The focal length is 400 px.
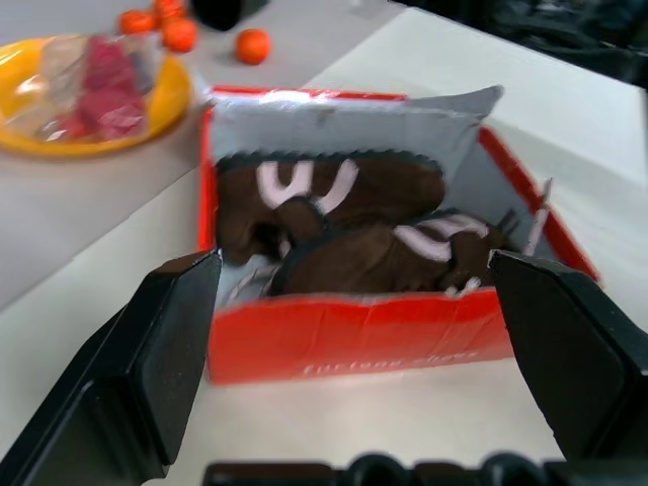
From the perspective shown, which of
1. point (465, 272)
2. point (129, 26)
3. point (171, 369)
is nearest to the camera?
point (171, 369)

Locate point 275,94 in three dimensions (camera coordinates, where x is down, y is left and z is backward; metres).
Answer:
(-0.101, 0.032, -0.270)

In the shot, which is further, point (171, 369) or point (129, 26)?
point (129, 26)

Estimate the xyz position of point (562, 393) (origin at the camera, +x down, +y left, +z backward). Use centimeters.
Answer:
(2.8, -4.4, -7.2)

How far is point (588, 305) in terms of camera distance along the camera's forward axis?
70 millimetres

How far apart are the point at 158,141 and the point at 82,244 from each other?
123mm

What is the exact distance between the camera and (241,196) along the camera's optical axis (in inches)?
9.98

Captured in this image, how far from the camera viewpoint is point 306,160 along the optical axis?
26.9 centimetres

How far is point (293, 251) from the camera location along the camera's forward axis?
22.8 cm

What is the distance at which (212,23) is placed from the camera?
1.657ft

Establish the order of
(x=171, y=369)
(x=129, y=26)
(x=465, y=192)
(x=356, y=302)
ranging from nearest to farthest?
(x=171, y=369) < (x=356, y=302) < (x=465, y=192) < (x=129, y=26)

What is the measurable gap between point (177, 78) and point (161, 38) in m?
0.107

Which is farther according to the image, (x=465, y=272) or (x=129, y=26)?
(x=129, y=26)

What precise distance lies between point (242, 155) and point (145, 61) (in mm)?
192

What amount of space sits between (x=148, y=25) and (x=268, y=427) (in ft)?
1.504

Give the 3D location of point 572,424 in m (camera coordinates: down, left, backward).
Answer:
(0.032, -0.044, -0.070)

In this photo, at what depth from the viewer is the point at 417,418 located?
0.225 m

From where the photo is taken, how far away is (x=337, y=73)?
484 millimetres

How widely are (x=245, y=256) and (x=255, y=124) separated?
0.088 metres

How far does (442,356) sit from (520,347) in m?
0.158

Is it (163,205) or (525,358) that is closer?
(525,358)

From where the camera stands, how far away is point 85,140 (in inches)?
12.52

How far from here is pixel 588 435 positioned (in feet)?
0.216
